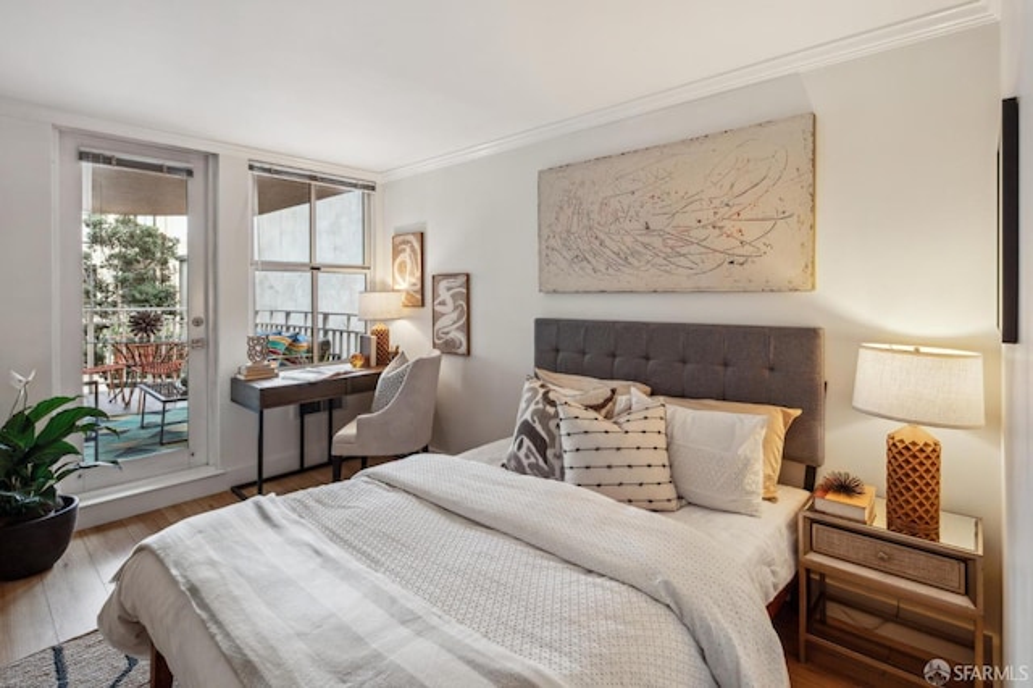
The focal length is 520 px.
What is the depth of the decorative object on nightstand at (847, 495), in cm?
193.8
